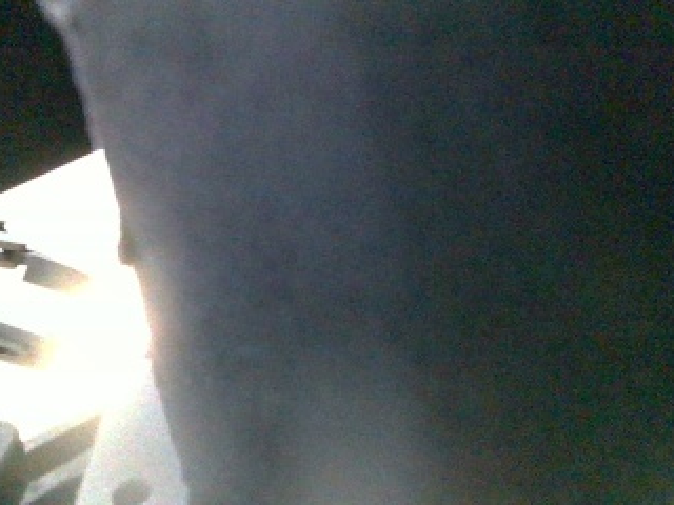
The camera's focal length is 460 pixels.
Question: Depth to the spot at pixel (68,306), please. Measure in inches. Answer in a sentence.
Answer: The depth of the spot at pixel (68,306) is 12.7 inches.

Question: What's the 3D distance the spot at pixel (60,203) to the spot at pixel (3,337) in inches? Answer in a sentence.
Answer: As the crow flies, the spot at pixel (60,203) to the spot at pixel (3,337) is 11.2 inches.

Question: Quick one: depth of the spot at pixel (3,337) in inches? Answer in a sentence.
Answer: The depth at the spot at pixel (3,337) is 8.3 inches.

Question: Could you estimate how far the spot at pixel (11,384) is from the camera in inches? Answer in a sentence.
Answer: The spot at pixel (11,384) lies at roughly 10.5 inches from the camera.

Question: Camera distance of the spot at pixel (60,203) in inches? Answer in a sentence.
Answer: From the viewpoint of this photo, the spot at pixel (60,203) is 17.7 inches away.

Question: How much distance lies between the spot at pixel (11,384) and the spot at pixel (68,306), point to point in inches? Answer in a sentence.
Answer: The spot at pixel (68,306) lies at a distance from the spot at pixel (11,384) of about 2.7 inches.

